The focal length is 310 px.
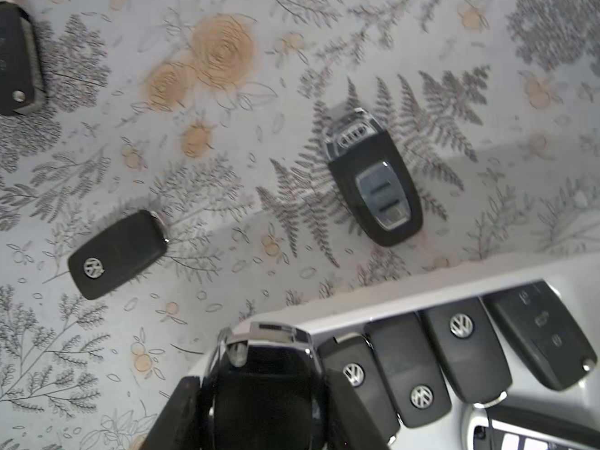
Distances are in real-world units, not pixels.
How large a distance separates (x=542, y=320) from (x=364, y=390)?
0.105 meters

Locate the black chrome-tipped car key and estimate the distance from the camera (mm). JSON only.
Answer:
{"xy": [266, 415], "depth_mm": 84}

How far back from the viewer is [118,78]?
187mm

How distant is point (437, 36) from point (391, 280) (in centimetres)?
14.3

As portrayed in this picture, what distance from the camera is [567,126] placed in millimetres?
205

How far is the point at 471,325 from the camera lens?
19.1cm

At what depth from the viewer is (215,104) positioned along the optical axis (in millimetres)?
192

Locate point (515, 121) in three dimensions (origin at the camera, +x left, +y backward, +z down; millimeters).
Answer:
(-128, -203, -59)

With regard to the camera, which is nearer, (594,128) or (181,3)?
(181,3)

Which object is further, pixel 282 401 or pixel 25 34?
pixel 25 34

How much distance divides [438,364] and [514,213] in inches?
3.85

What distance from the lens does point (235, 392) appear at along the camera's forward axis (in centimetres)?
8.3

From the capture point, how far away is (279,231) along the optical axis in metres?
0.201

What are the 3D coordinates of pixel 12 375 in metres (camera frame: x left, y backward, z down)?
(0.209, -0.199, 0.103)

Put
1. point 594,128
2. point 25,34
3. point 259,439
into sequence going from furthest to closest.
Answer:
point 594,128 → point 25,34 → point 259,439

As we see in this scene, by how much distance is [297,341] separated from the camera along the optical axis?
0.293 feet

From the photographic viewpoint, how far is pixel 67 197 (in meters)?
0.192

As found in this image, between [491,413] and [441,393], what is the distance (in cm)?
3.4
